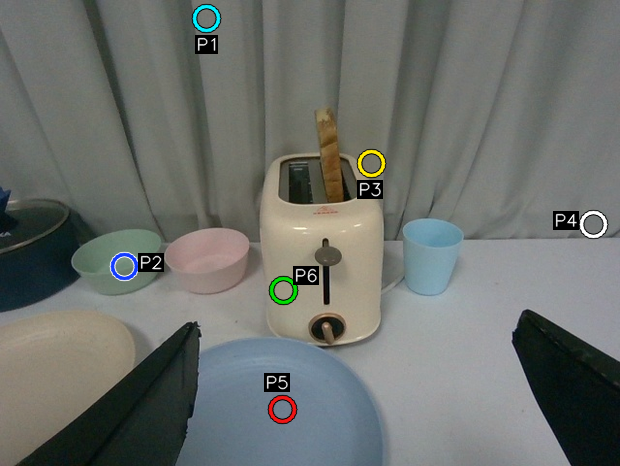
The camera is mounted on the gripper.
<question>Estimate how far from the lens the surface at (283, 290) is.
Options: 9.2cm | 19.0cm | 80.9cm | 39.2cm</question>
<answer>39.2cm</answer>
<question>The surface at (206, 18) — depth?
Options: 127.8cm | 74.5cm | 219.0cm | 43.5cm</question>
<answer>43.5cm</answer>
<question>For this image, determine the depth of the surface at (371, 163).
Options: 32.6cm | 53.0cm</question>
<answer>53.0cm</answer>
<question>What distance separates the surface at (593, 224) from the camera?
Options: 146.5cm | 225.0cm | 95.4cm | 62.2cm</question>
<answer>62.2cm</answer>
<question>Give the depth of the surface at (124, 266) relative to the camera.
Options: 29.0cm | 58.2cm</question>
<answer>58.2cm</answer>
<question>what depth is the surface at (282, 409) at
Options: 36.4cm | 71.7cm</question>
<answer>36.4cm</answer>
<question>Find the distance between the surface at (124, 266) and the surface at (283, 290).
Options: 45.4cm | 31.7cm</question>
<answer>31.7cm</answer>
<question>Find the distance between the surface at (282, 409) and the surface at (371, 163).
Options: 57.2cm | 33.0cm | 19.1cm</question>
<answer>33.0cm</answer>
